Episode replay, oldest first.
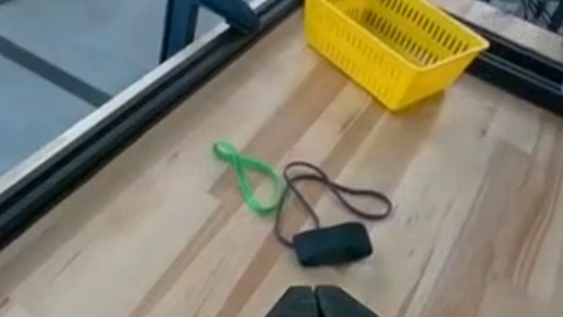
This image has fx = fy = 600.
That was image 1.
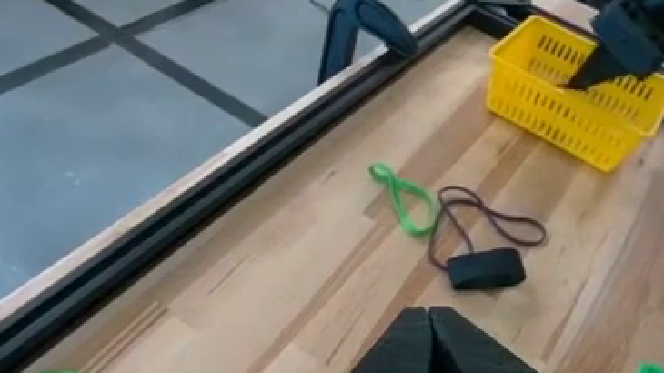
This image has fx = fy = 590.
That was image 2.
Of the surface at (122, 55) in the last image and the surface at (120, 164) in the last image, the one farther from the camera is the surface at (122, 55) in the last image.
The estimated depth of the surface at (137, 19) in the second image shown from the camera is 223.5 centimetres.
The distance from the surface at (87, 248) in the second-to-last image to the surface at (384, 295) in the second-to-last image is 19.5 centimetres.
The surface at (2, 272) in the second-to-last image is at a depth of 33.7 centimetres.
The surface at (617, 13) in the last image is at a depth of 39.7 centimetres.
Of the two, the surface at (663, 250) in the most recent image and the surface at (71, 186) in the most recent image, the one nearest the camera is the surface at (663, 250) in the most recent image.
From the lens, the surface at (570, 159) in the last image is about 51.0 centimetres away.
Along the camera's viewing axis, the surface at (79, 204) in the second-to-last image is 38.8 centimetres out.
